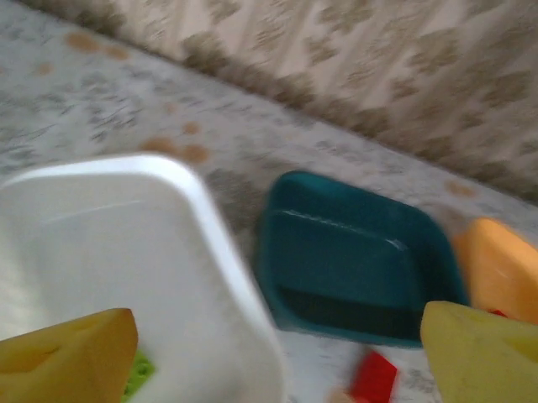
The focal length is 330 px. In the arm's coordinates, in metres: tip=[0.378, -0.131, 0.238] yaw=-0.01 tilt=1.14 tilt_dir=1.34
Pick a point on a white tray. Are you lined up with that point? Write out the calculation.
White tray: pixel (127, 252)
Where the gripper would land, going straight down: (160, 397)
Gap right in the picture ≈ -0.051 m
Gap up in the picture ≈ 0.111 m
Picture right, in the arm's axes = (cos(yaw), sin(yaw)) = (cos(-0.01), sin(-0.01)) = (1.000, -0.010)
Picture up, in the arm's axes = (-sin(yaw), cos(yaw)) = (0.010, 1.000)
Move = gap right × picture right + gap up × picture up = -0.051 × (1.000, -0.010) + 0.111 × (0.010, 1.000) = (-0.050, 0.112) m
Target = tip + move = (0.378, -0.131) + (-0.050, 0.112) = (0.328, -0.019) m
Distance to move = √((-0.050)² + 0.112²) = 0.123 m
Lined up (within 0.02 m)? 0.123 ≥ 0.02, so no
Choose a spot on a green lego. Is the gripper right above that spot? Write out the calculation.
Green lego: pixel (139, 373)
Where the gripper would land, going straight down: (160, 397)
Gap right in the picture ≈ -0.021 m
Gap up in the picture ≈ 0.013 m
Picture right, in the arm's axes = (cos(yaw), sin(yaw)) = (cos(-0.01), sin(-0.01)) = (1.000, -0.010)
Picture up, in the arm's axes = (-sin(yaw), cos(yaw)) = (0.010, 1.000)
Move = gap right × picture right + gap up × picture up = -0.021 × (1.000, -0.010) + 0.013 × (0.010, 1.000) = (-0.021, 0.013) m
Target = tip + move = (0.378, -0.131) + (-0.021, 0.013) = (0.357, -0.118) m
Distance to move = √((-0.021)² + 0.013²) = 0.025 m
Lined up (within 0.02 m)? 0.025 ≥ 0.02, so no
